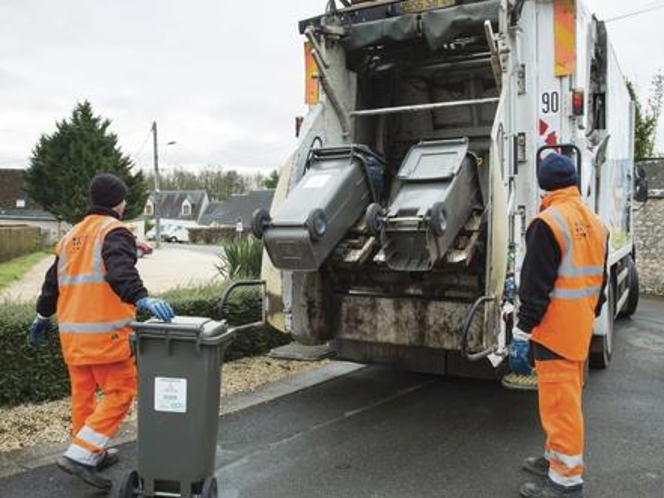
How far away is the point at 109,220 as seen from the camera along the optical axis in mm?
3576

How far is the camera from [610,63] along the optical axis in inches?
239

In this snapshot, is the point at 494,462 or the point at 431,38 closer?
the point at 494,462

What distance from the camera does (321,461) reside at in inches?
157

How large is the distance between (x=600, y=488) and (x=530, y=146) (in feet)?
7.04

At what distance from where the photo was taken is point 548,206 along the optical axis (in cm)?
361

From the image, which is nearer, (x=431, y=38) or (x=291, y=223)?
(x=291, y=223)

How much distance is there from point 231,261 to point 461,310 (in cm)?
456

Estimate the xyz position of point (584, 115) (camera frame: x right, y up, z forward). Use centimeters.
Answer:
(170, 90, 479)

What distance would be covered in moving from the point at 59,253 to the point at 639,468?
10.8ft

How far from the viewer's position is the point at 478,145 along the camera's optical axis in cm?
593

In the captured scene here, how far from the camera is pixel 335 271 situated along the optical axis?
497 cm

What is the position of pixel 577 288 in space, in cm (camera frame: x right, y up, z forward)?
(118, -19, 342)

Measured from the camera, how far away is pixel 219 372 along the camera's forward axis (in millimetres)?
3163

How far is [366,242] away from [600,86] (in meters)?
2.72

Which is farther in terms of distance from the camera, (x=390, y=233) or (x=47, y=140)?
(x=47, y=140)

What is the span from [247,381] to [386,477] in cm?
223

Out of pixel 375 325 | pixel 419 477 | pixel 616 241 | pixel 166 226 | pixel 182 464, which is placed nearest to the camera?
pixel 182 464

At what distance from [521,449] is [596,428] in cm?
77

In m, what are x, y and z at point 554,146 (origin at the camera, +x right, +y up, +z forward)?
(1.39, 0.64, 4.46)

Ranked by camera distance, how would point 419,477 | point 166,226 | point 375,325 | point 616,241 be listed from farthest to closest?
point 166,226, point 616,241, point 375,325, point 419,477

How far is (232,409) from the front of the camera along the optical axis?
4.98 meters

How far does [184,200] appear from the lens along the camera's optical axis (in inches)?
2918
